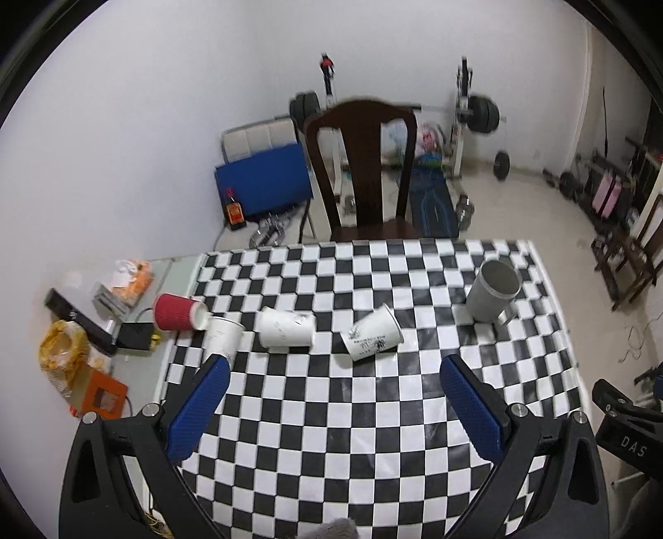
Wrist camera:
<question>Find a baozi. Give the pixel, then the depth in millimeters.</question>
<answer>I don't see a baozi.</answer>
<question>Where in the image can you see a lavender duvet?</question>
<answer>I can't see the lavender duvet here.</answer>
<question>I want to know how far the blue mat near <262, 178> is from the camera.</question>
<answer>1099 millimeters.</answer>
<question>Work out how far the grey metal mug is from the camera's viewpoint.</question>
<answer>360 millimeters.</answer>
